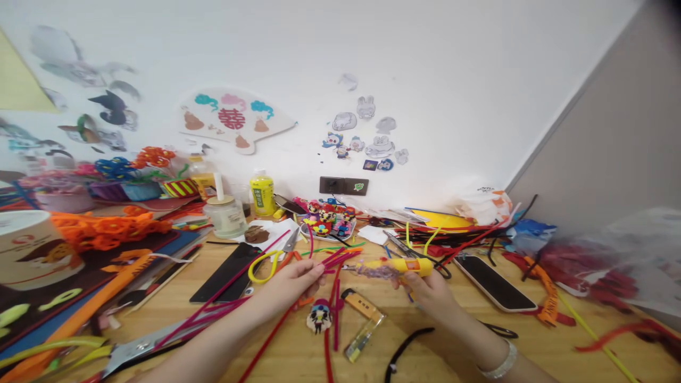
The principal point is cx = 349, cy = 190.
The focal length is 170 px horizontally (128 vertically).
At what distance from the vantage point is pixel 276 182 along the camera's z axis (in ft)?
1.96

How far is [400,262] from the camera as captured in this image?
0.24 meters

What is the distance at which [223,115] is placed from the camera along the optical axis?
0.47 m

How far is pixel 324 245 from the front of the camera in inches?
17.49

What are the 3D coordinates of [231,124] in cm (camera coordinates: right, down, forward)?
(-33.6, -24.9, 48.1)

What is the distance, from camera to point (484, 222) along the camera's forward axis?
1.834 ft

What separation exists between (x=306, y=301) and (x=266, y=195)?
37.3 centimetres

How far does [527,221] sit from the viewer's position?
1.666ft

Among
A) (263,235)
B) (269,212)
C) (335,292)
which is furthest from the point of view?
(269,212)

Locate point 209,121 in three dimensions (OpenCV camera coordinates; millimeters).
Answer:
(-394, -256, 474)

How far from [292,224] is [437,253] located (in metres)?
0.41

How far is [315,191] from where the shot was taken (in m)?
0.61

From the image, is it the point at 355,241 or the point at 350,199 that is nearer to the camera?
the point at 355,241

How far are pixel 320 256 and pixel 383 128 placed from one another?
496 millimetres

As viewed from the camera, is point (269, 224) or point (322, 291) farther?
point (269, 224)

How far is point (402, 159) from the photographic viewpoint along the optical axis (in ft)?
1.85

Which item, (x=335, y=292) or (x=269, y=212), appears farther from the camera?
(x=269, y=212)

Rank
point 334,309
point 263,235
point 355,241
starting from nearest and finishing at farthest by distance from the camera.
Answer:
point 334,309 < point 263,235 < point 355,241

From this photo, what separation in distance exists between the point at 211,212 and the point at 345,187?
378mm

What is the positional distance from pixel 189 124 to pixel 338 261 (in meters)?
0.63

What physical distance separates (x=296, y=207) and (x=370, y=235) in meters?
0.26

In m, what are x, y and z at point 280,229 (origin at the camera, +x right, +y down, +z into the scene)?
(-0.193, 0.143, 0.469)

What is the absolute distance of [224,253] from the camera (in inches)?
15.68
